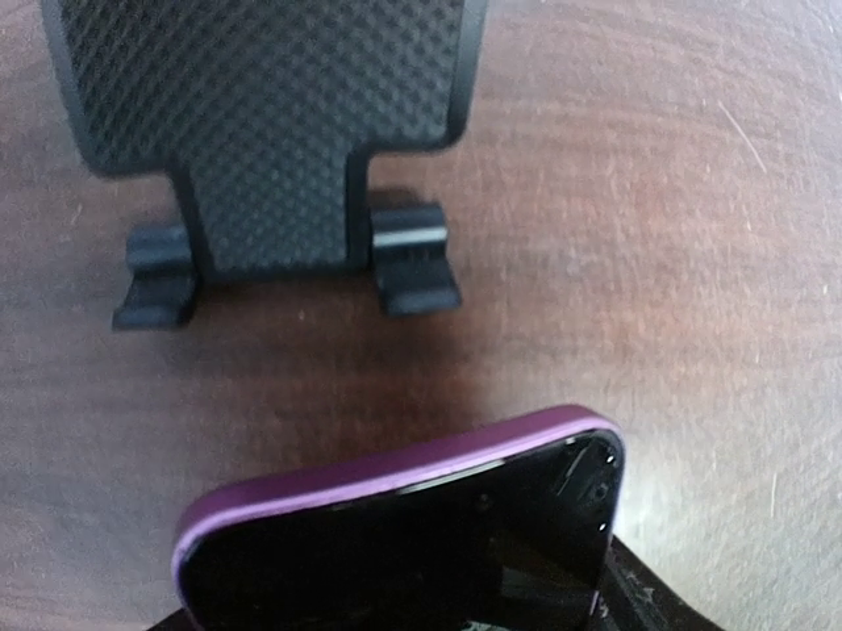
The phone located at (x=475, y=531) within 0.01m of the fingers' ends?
No.

